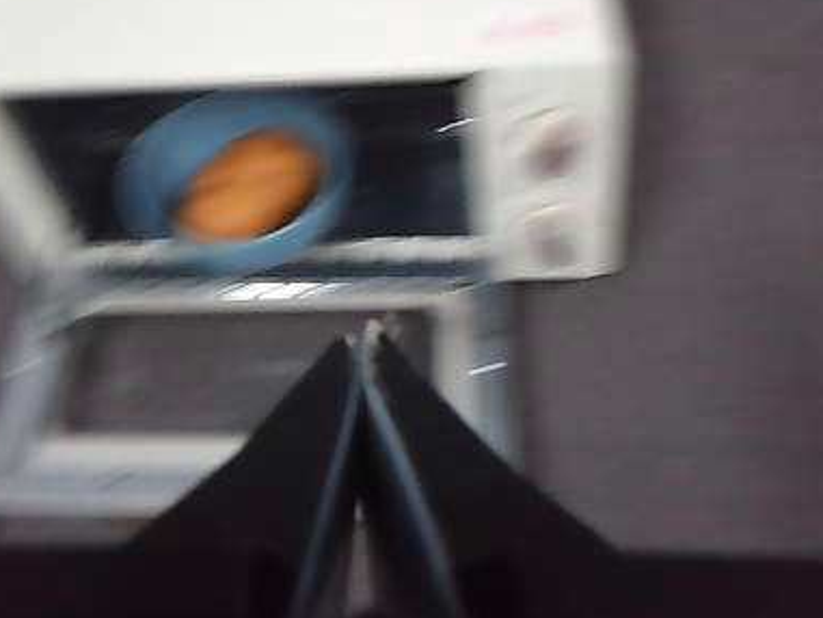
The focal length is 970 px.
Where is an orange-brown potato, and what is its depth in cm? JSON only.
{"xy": [258, 184], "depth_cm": 53.0}
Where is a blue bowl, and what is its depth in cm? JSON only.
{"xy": [167, 154], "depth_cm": 56.7}
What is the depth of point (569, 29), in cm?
48.5
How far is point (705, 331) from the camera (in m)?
0.604
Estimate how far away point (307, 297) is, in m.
0.612
